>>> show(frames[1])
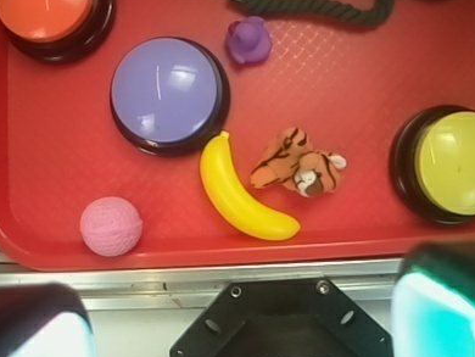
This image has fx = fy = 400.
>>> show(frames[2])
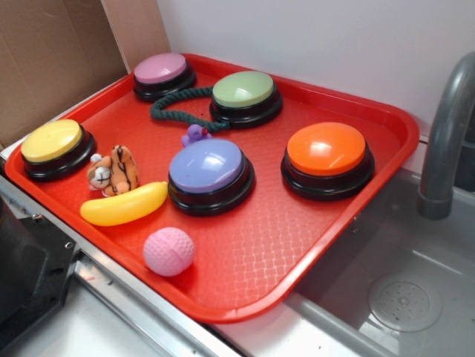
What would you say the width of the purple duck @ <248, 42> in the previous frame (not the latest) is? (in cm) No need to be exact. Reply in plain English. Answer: The purple duck @ <248, 42> in the previous frame (not the latest) has a width of 3cm.
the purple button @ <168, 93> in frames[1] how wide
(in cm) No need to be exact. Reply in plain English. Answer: The true width of the purple button @ <168, 93> in frames[1] is 8cm.
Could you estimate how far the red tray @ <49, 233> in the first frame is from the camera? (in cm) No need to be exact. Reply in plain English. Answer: The camera depth at the red tray @ <49, 233> in the first frame is 29cm.
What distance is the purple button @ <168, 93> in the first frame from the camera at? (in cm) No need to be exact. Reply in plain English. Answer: From the lens, the purple button @ <168, 93> in the first frame is about 27cm away.
